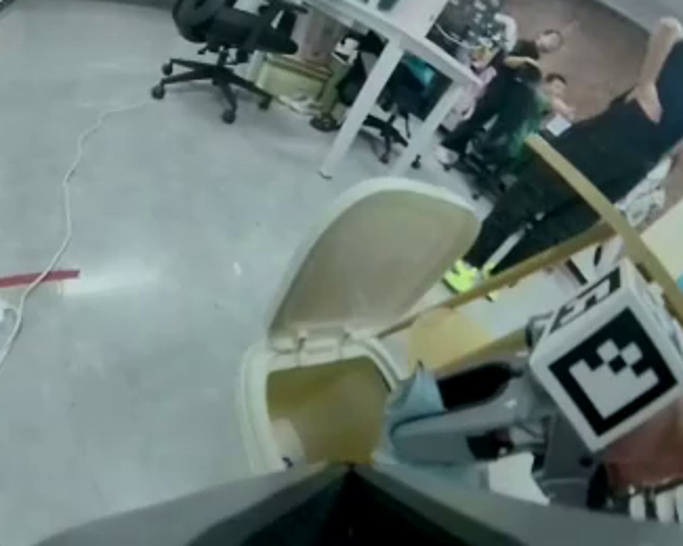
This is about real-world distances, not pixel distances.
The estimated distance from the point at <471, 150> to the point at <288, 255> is 243 centimetres.
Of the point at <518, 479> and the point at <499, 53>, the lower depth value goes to the point at <518, 479>.
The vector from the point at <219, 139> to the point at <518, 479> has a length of 176 centimetres.
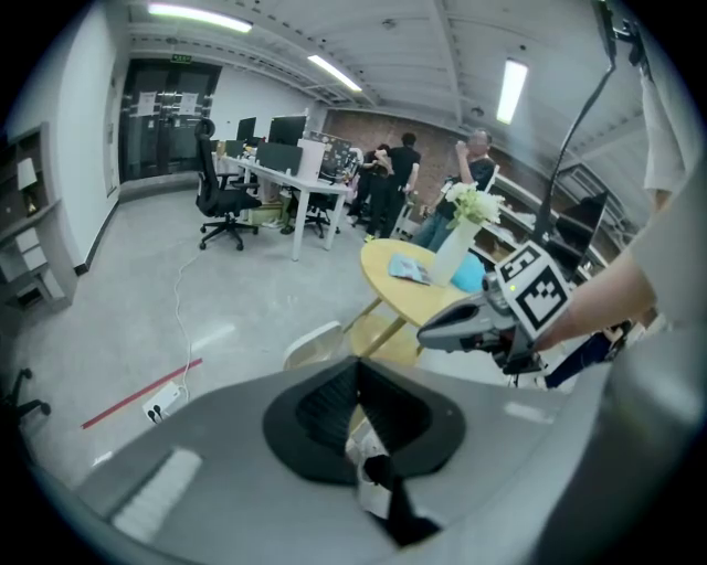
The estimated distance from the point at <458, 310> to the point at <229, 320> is 116 centimetres.
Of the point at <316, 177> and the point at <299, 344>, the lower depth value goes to the point at <299, 344>.
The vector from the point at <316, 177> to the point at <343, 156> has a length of 30 centimetres.
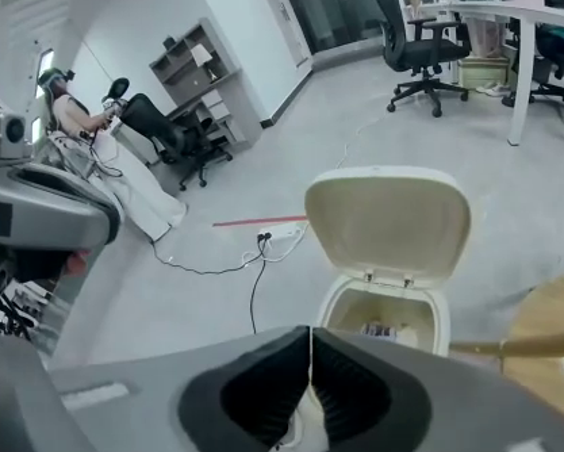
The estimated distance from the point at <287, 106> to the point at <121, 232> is 230 centimetres.
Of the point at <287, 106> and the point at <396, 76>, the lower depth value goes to the point at <396, 76>.
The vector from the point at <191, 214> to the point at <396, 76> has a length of 253 centimetres.
